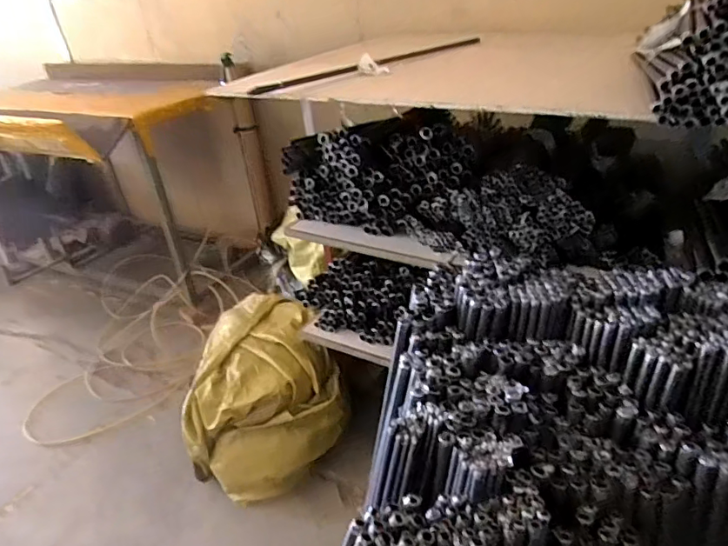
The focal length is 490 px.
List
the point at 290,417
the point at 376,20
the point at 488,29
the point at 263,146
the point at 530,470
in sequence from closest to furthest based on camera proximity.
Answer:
the point at 530,470
the point at 290,417
the point at 488,29
the point at 376,20
the point at 263,146

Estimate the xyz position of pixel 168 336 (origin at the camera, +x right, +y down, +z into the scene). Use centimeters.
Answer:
(-81.6, 26.4, 208.5)

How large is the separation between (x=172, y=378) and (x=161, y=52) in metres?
1.489

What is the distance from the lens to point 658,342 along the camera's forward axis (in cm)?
78.0

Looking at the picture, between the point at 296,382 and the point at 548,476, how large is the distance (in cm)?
95.4

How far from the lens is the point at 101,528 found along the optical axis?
150.4 centimetres

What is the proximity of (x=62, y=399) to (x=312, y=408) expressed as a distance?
3.524ft

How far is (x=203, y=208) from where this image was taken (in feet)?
8.444

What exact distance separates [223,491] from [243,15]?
1826 millimetres

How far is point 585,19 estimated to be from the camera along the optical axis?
152.8 cm

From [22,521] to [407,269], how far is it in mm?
1405

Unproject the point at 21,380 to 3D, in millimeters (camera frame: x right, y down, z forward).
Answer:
(-1467, 461, 2154)

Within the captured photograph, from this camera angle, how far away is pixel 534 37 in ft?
5.297

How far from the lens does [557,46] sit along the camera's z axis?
1.610 metres

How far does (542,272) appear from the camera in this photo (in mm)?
956

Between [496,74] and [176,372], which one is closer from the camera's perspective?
[496,74]

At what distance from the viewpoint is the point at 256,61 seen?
2.153 m

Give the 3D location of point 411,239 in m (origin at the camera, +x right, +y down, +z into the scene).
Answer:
(0.111, -0.077, 1.142)

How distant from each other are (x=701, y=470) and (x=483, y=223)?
1.823ft

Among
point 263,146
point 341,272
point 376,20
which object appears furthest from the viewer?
point 263,146

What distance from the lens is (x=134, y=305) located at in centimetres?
250.4

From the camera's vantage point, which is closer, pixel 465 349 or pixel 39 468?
pixel 465 349

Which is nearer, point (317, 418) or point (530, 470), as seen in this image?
point (530, 470)
